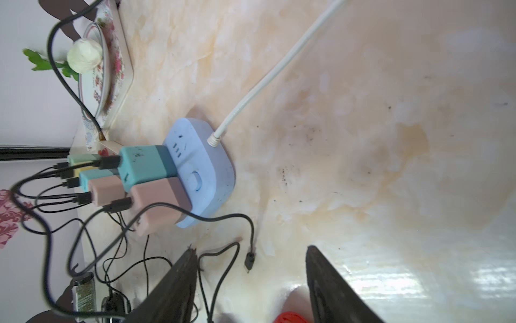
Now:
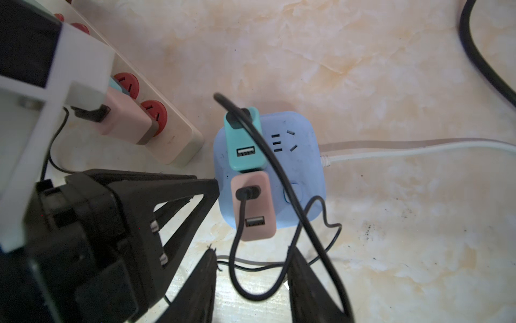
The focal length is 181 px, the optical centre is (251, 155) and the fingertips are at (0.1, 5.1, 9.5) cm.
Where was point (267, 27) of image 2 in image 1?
[165, 66]
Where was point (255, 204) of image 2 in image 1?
[133, 212]
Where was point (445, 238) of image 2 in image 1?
[366, 135]
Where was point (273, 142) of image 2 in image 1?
[175, 151]
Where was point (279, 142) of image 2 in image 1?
[178, 148]
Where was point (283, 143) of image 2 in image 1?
[180, 148]
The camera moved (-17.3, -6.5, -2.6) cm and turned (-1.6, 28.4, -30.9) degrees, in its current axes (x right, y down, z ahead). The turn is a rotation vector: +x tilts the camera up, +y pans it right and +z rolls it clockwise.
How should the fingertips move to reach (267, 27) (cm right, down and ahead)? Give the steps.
Same point in image 1: (165, 66)
Lens distortion: small
With the camera's turn undone = (165, 66) rotated by (1.6, -28.4, 30.9) degrees = (111, -50)
Shift in x = 111 - 267 = -156 px
Pixels from centre = 111 - 251 = -140 px
Depth = (focal length · move right - pixels from centre · move ahead) / shift = (181 · (-17.3) - (-140) · (-2.6)) / (-156) = (-3131.3 - 364) / (-156) = -3495.3 / (-156) = 22.4 cm
Right of the camera ≈ 1.9 cm
Down from the camera ≈ -14.8 cm
Offset = (right, down, depth) - fingertips = (1.9, -14.8, 22.4) - (0.1, 5.1, 9.5) = (1.8, -19.9, 12.9) cm
Between the fingers? no
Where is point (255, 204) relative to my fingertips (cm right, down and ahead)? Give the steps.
Same point in image 1: (133, 212)
Lens distortion: small
With the camera's turn undone = (133, 212) rotated by (1.6, -28.4, 30.9) degrees = (-107, 90)
Shift in x = -107 - 255 = -362 px
Pixels from centre = -107 - 251 = -358 px
Depth = (focal length · move right - pixels from centre · move ahead) / shift = (181 · (-17.3) - (-358) · (-2.6)) / (-362) = (-3131.3 - 930.8) / (-362) = -4062.1 / (-362) = 11.2 cm
Right of the camera ≈ 0.3 cm
Down from the camera ≈ 2.8 cm
Offset = (right, down, depth) - fingertips = (0.3, 2.8, 11.2) - (0.1, 5.1, 9.5) = (0.2, -2.3, 1.7) cm
Between the fingers? no
